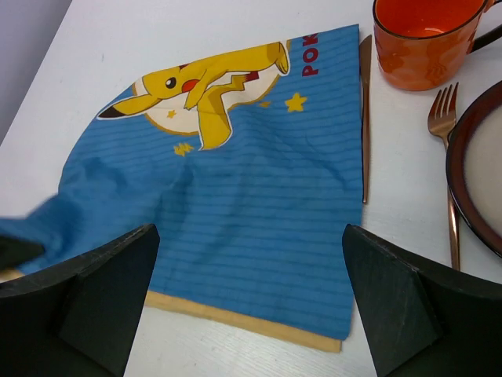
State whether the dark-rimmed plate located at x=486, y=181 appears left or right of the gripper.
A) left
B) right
B) right
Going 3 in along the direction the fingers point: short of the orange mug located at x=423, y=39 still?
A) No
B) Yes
B) Yes
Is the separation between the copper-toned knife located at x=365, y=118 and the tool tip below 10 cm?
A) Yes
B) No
B) No
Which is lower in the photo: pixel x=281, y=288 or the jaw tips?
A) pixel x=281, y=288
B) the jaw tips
A) pixel x=281, y=288
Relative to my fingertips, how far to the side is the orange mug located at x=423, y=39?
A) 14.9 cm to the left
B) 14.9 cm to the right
B) 14.9 cm to the right
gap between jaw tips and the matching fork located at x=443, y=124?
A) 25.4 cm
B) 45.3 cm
A) 25.4 cm
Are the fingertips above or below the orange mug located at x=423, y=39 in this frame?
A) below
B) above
A) below
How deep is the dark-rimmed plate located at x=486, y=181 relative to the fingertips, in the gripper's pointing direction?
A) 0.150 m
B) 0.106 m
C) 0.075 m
B) 0.106 m
